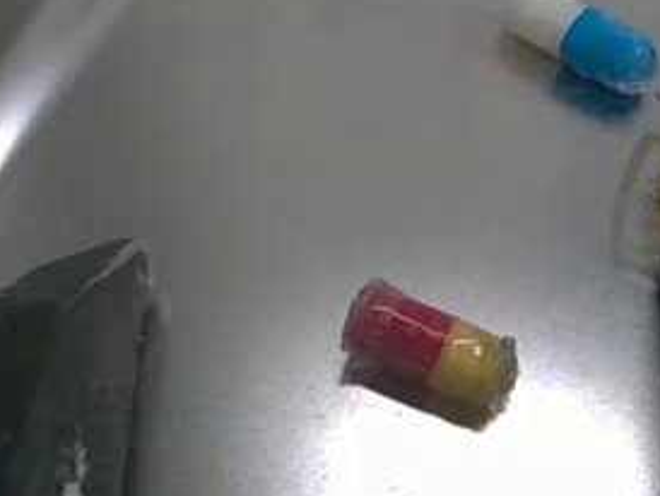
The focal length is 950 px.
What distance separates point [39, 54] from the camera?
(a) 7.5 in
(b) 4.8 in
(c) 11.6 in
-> b
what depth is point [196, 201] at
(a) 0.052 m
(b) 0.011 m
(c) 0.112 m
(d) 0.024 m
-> c
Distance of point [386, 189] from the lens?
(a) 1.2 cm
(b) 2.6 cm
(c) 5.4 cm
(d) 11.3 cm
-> d
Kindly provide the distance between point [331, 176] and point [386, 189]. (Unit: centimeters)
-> 0.7 cm
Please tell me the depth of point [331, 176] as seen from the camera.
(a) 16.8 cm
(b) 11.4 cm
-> b
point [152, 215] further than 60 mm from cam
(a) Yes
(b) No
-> a
